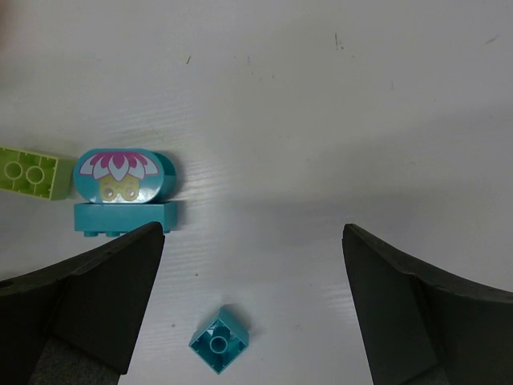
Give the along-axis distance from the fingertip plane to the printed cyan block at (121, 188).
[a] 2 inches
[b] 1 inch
a
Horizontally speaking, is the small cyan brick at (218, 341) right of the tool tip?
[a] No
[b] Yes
a
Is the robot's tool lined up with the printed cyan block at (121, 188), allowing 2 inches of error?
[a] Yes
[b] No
b
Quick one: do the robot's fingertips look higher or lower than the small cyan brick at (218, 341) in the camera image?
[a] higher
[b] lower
a
